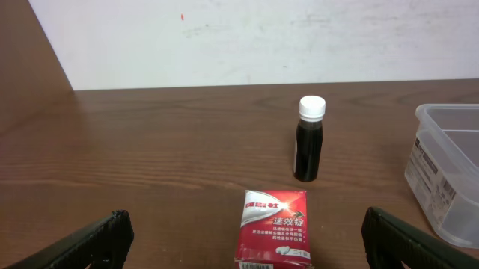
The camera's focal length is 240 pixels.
- Seen from the camera, which direction should I sweep my arm to get from the white printed sticker near 435,193 over to the bottle near 308,130: right or left?
- left
- If a scanner swept across the photo starting from its left edge, which would it reach first, the white printed sticker near 435,193 or the white cap near 311,103?
- the white cap
